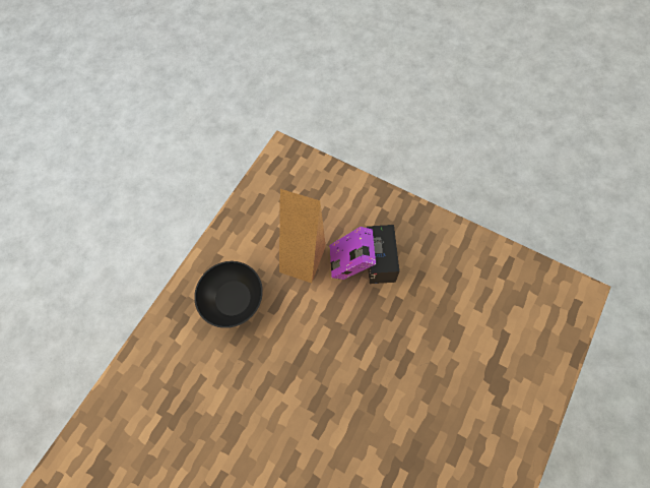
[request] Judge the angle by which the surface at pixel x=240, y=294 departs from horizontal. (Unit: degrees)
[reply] 0
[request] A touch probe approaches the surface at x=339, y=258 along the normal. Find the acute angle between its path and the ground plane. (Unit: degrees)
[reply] 36
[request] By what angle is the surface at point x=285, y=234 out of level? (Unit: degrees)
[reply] 68
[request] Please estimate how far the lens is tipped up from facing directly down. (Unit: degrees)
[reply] 22
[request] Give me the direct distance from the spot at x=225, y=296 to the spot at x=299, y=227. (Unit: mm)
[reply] 212
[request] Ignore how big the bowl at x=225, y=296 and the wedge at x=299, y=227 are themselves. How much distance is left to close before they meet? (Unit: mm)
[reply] 46
